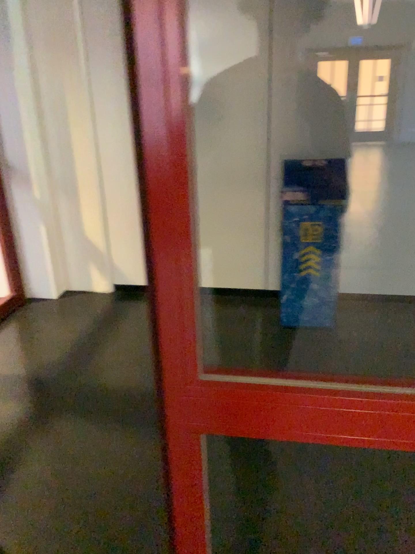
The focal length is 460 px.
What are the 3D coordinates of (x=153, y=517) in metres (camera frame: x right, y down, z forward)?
(-0.20, 0.94, 1.76)

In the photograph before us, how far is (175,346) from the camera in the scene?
719 millimetres

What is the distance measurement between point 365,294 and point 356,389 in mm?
2908

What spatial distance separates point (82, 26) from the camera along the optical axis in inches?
121

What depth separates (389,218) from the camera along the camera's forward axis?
3.22 metres

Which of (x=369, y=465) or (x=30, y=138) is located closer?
(x=369, y=465)

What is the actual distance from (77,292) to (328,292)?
2.03 m

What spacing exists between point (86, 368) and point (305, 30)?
2.42 m

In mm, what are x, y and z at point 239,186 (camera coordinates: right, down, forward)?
(112, -285, 1556)

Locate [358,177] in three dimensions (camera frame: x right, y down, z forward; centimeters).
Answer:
(104, -64, 315)

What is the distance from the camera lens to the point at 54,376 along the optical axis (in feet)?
8.75

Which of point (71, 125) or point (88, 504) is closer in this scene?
point (88, 504)

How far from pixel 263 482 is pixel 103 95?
2.66 m

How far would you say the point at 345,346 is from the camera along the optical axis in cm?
290

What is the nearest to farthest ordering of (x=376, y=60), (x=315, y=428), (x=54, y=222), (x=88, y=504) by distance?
1. (x=315, y=428)
2. (x=88, y=504)
3. (x=376, y=60)
4. (x=54, y=222)

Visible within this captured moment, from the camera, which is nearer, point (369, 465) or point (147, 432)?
point (369, 465)

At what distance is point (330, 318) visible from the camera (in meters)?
3.06

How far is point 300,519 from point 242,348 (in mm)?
1224

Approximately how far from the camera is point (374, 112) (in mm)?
2975

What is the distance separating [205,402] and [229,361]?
81.2 inches

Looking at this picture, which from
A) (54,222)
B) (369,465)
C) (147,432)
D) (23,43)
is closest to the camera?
(369,465)

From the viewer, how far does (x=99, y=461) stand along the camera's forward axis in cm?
205

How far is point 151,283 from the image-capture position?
2.30ft
